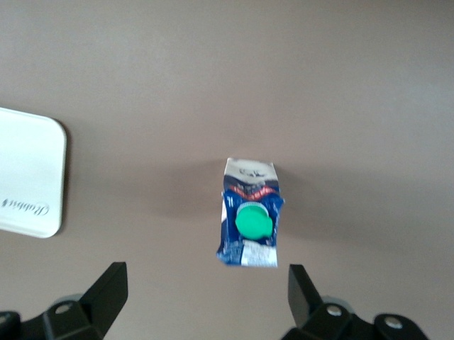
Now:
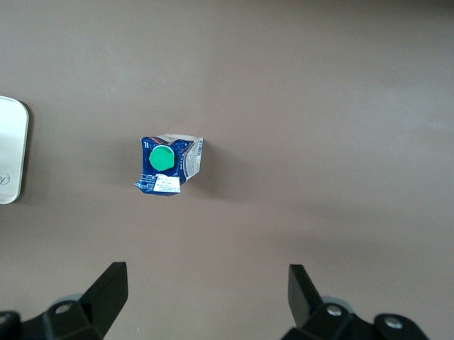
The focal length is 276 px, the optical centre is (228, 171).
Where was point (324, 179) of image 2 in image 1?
[422, 212]
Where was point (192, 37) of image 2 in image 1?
[264, 37]
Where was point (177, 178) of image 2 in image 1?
[274, 248]
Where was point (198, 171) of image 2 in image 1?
hidden
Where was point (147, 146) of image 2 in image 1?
[231, 205]
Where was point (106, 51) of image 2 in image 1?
[155, 57]
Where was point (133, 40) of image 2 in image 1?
[188, 43]
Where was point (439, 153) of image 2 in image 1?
out of view
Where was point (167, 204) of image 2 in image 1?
hidden
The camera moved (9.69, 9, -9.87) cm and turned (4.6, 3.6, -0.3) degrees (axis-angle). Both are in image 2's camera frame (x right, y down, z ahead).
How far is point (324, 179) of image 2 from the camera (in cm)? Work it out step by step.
Match in image 1: (422, 212)
Lens distortion: small
With the camera's turn undone = (422, 212) rotated by (-4.6, -3.6, 0.3) degrees = (400, 234)
Parallax in x = 400 - 324 = 76 px
Pixels from centre = 400 - 228 = 172 px
Depth = (focal length * move right - pixels from centre * move ahead) / parallax = (276 * 9.69 - 172 * (-9.87)) / 76 = (2674.44 - (-1697.64)) / 76 = 4372.08 / 76 = 57.5 cm
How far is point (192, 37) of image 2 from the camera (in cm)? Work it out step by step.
Match in image 1: (264, 37)
Lens distortion: small
With the camera's turn undone = (264, 37) rotated by (-4.6, -3.6, 0.3) degrees = (246, 64)
Parallax in x = 246 - 192 = 54 px
Pixels from centre = 246 - 228 = 18 px
Depth = (focal length * move right - pixels from centre * move ahead) / parallax = (276 * 9.69 - 18 * (-9.87)) / 54 = (2674.44 - (-177.66)) / 54 = 2852.1 / 54 = 52.8 cm
